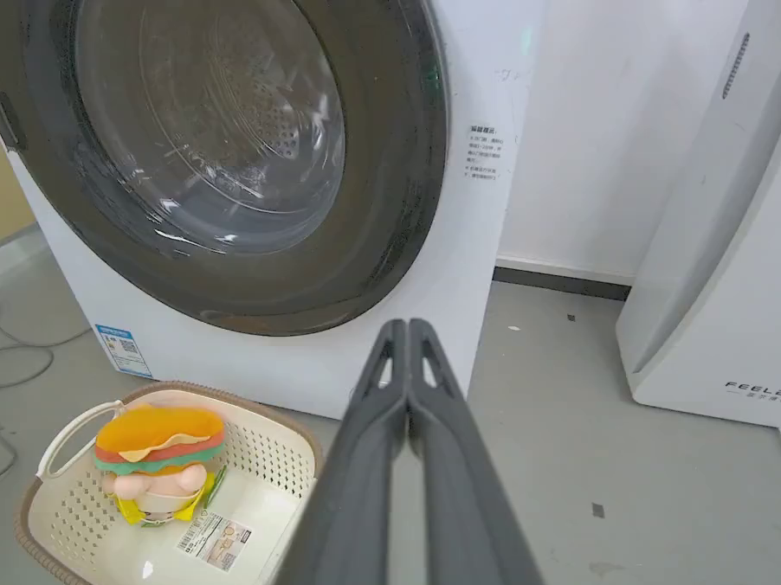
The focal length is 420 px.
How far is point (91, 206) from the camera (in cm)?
49.6
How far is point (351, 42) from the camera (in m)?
0.324
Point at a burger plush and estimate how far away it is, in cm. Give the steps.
Position in the image: (156, 444)
Edges: (155, 522), (160, 406)
Size in pixels = √((160 - 155)² + (522 - 406)²) = 116 px
Actual size ≈ 15.2 cm
Distance from the camera = focal length × actual size / size in pixels = 420 × 15.2 / 116 = 55.0 cm
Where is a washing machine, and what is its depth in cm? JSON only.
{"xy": [260, 144], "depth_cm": 47.2}
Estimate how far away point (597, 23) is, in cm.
70.5
